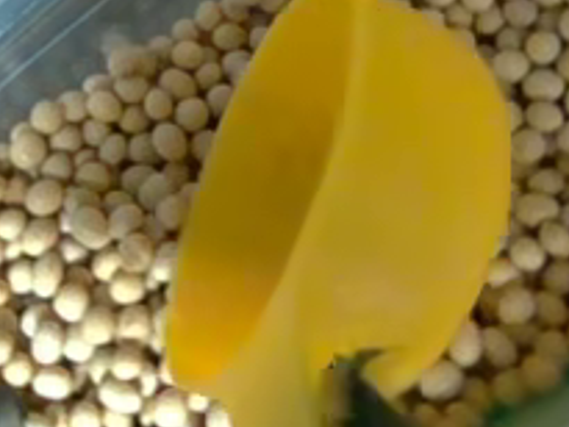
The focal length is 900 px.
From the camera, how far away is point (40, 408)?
158 millimetres

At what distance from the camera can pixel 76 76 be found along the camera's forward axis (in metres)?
0.164

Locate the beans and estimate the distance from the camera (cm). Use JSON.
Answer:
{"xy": [73, 239], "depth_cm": 16.4}

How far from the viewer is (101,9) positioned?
0.153m

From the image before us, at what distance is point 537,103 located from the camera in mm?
168

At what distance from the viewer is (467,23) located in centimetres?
16.8

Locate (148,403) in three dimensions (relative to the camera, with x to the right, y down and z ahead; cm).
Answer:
(-2.4, 3.3, 15.9)

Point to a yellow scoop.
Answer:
(348, 187)

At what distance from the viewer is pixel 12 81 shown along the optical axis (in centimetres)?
15.5

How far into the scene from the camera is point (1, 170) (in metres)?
0.165

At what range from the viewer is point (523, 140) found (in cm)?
16.7

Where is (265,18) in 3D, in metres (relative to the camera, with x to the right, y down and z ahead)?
(-0.004, -0.036, 0.166)
